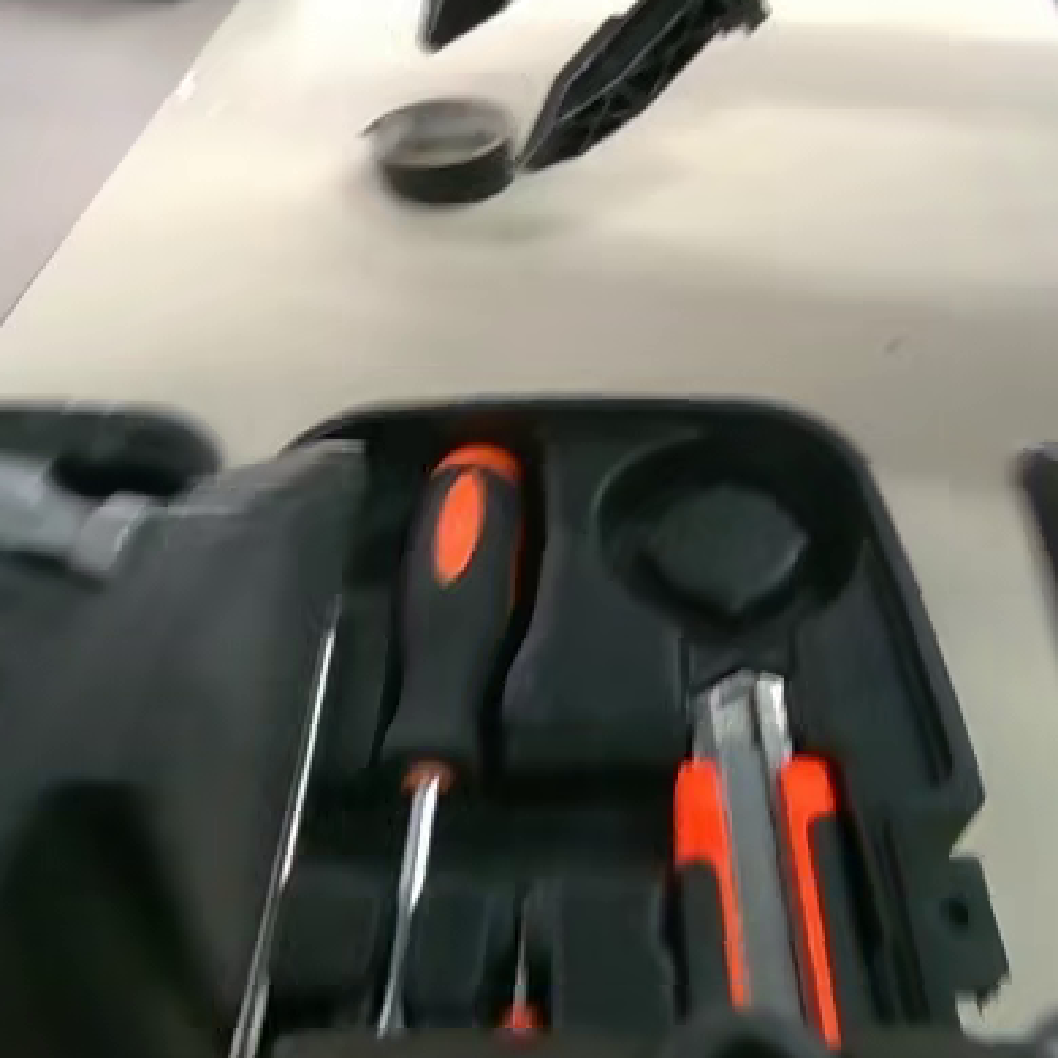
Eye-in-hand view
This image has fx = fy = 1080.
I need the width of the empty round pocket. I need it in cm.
5.5 cm.
